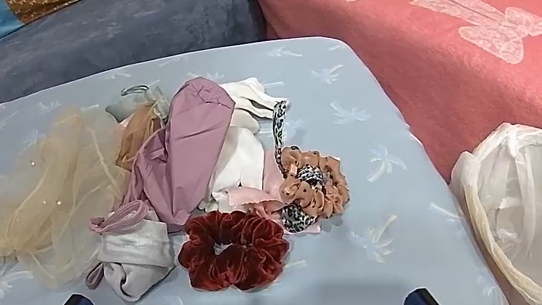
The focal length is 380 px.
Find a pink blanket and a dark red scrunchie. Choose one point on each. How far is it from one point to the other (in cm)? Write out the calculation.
Pink blanket: pixel (474, 45), depth ≈ 42.8 cm
Dark red scrunchie: pixel (253, 243), depth ≈ 28.6 cm
Gap in the image plane ≈ 39.0 cm
Depth gap = 42.8 − 28.6 = 14.2 cm
Straight-line distance = √(gap in the image plane² + depth gap²) = √(39.0² + 14.2²) = 41.5 cm
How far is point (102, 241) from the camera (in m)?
0.276
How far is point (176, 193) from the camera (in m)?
0.314
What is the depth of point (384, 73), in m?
0.558
